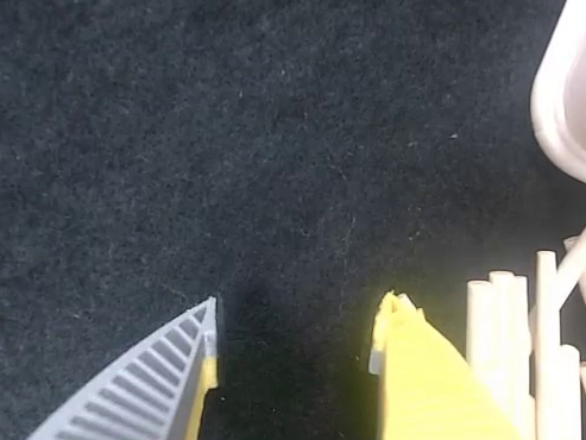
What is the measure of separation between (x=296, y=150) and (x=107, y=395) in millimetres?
71

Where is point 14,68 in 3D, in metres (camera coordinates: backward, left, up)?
(-0.125, 0.064, 0.035)

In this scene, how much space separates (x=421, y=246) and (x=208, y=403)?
0.07 metres

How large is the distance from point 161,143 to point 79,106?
2.0 cm

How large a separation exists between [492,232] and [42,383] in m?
0.12

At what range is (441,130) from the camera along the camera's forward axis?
13.9 centimetres

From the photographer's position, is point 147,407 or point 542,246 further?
point 542,246

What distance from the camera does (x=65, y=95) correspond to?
4.98 inches

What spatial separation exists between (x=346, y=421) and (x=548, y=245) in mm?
70

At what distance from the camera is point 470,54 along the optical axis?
0.458 ft

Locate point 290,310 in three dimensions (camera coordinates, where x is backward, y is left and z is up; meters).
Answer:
(-0.135, 0.001, -0.023)

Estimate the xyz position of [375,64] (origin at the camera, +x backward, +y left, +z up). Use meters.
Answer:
(-0.136, -0.020, 0.038)

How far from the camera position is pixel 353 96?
0.14 m

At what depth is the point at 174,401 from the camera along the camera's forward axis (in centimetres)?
9.4

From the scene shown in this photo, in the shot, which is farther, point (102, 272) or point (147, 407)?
point (102, 272)

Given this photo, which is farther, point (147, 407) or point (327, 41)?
point (327, 41)

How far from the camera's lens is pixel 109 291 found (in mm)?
129

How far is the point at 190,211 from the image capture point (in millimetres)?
131

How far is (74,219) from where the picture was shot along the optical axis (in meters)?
0.13

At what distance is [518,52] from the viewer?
141mm
